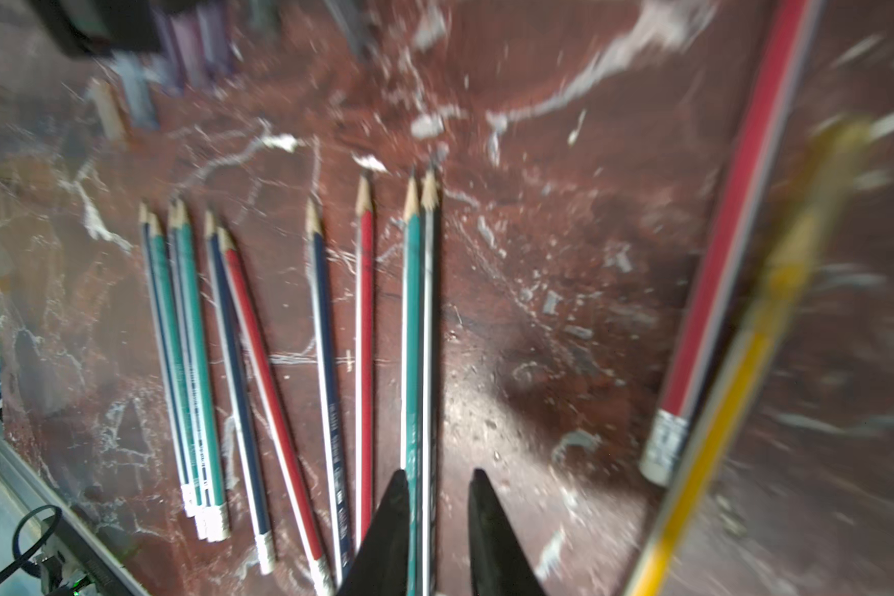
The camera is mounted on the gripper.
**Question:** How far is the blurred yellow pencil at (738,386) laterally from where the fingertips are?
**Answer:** Approximately 3.0 inches to the right.

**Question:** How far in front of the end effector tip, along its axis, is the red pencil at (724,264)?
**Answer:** Approximately 0.8 inches.

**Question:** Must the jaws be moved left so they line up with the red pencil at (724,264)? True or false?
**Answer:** false

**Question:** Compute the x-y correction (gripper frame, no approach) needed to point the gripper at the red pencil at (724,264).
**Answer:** The gripper should go 2.9 inches to the right and 2.1 inches up.

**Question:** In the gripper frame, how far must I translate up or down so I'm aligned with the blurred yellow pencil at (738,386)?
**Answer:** It's 1.1 inches up.

